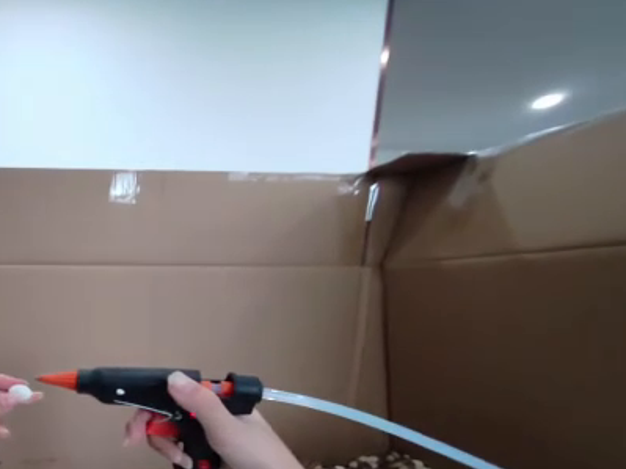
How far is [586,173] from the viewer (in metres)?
0.72

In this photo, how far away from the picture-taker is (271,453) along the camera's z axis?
26.3 centimetres

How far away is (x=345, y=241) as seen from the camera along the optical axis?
0.90 m

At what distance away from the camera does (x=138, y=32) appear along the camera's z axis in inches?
72.55

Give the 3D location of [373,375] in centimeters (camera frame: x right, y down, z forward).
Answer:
(11.2, 30.3, 92.0)

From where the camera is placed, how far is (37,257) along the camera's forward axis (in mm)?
662

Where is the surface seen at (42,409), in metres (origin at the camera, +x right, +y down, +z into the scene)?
(-0.390, 0.352, 0.681)

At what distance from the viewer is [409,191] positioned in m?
0.94

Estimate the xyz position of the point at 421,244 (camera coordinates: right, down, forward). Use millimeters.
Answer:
(136, 26, 867)

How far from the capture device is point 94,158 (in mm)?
1813

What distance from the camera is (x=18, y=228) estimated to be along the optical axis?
2.134ft

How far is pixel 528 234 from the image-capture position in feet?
2.43
